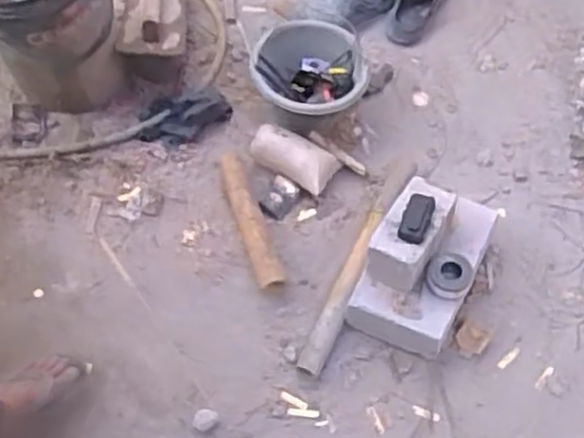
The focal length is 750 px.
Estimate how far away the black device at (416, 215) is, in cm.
139.3
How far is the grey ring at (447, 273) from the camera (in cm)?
142.4
